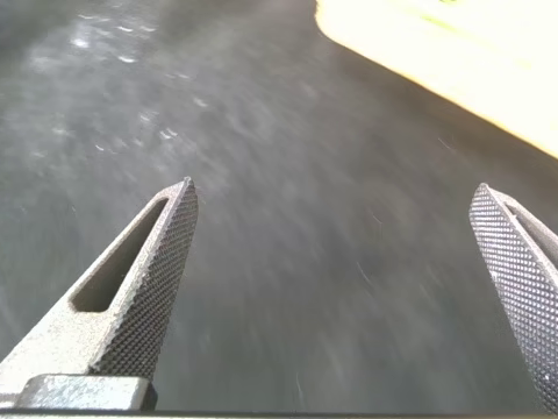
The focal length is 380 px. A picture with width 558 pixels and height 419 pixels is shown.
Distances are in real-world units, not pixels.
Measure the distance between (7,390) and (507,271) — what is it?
12.4cm

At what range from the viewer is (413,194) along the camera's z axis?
242 mm

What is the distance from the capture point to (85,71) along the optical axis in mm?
359

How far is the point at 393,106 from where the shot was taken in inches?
10.48

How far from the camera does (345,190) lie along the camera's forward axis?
0.841ft

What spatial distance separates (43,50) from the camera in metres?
0.383

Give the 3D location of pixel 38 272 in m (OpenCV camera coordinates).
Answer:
(-0.178, 0.047, 0.292)

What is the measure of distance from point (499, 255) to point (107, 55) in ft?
1.213

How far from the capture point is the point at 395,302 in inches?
8.81

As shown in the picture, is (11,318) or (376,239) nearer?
(376,239)

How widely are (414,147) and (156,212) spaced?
19.1cm

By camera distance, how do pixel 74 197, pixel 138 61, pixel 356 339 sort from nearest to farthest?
pixel 356 339 → pixel 74 197 → pixel 138 61

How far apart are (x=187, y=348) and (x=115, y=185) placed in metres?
0.141

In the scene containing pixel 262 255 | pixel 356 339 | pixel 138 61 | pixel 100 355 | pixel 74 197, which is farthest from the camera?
pixel 138 61

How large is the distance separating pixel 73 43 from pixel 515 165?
40.0cm

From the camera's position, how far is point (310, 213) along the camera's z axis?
0.846 feet

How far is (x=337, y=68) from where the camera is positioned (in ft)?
0.951

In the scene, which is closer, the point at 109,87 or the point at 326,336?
the point at 326,336

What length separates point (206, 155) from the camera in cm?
29.5

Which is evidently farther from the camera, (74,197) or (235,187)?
(74,197)

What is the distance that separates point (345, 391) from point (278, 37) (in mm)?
270

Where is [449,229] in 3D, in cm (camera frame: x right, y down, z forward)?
(10.7, 1.3, 22.8)

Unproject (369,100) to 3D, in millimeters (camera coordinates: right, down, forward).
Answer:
(66, -79, 273)
